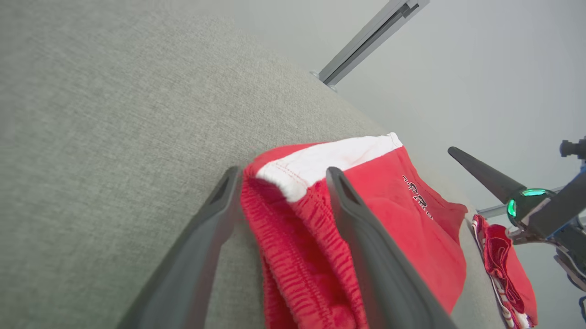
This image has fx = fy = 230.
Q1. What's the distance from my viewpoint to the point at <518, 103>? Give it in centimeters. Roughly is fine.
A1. It's roughly 62 centimeters from the lens.

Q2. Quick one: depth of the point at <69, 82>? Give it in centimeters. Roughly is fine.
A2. About 12 centimeters.

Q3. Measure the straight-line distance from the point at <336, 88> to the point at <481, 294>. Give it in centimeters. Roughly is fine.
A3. Around 56 centimeters, point to point.

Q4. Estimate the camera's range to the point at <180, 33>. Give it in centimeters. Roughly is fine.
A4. It's about 19 centimeters away.

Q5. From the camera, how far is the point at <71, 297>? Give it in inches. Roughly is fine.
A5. The camera is 3 inches from the point at <71, 297>.

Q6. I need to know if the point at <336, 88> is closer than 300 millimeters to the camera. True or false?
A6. false

